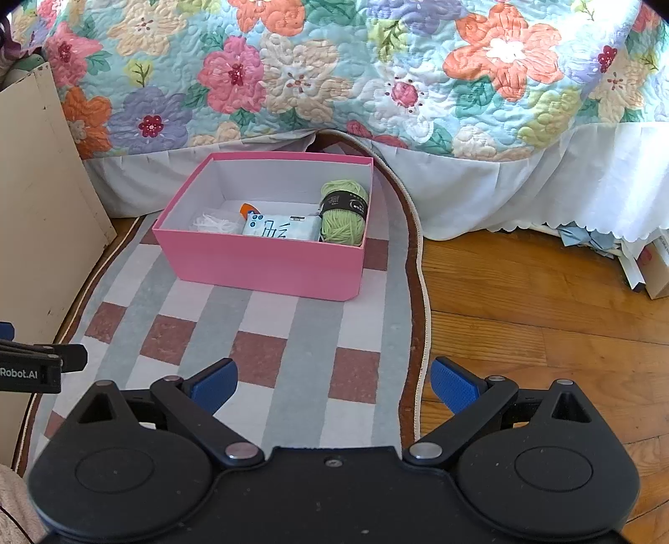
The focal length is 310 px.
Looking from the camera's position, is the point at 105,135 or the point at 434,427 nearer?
the point at 434,427

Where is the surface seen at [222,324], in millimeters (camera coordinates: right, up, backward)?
(-151, -46, -401)

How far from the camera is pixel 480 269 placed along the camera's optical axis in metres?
0.48

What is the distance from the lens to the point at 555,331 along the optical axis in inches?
16.00

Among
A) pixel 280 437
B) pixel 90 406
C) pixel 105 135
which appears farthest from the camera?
pixel 105 135

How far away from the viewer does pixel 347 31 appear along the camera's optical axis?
0.32 m

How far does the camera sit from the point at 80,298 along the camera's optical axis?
1.374 feet

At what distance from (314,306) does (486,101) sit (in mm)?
374

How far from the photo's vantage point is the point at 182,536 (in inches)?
1.31

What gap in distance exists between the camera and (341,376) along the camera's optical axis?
0.36 metres

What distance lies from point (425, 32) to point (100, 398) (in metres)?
0.48

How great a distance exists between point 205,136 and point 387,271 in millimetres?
416

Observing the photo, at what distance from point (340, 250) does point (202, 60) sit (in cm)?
44.8

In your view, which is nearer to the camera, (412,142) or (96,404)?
(96,404)

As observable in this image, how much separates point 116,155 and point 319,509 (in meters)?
0.65

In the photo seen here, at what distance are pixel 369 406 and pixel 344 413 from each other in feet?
0.10

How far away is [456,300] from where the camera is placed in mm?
440

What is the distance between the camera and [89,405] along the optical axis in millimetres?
64

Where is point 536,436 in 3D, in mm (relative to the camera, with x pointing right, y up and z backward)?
(46, -33, -54)

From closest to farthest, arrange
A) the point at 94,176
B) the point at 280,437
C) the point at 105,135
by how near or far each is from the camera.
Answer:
the point at 280,437 < the point at 105,135 < the point at 94,176

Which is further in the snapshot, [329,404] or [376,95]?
[376,95]

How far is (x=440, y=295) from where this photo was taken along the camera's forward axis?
1.458 feet

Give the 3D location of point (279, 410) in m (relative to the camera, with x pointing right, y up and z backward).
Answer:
(-0.062, -0.137, -0.334)
